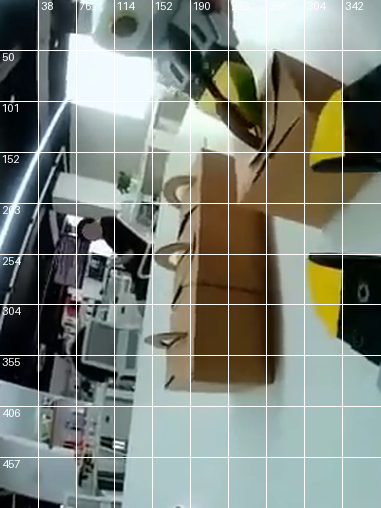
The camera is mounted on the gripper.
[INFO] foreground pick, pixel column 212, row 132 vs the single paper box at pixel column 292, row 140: the single paper box at pixel column 292, row 140
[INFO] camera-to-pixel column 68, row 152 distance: 539.2 cm
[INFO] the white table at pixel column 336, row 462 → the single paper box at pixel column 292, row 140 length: 22.3 cm
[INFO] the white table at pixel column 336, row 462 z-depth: 16.4 cm
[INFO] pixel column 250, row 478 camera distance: 25.3 cm
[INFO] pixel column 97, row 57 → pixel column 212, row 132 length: 461.5 cm
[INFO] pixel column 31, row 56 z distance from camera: 316.0 cm
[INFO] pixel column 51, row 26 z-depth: 326.8 cm
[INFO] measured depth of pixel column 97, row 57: 402.3 cm
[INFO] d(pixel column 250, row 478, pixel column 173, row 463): 28.7 cm
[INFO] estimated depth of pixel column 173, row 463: 47.5 cm
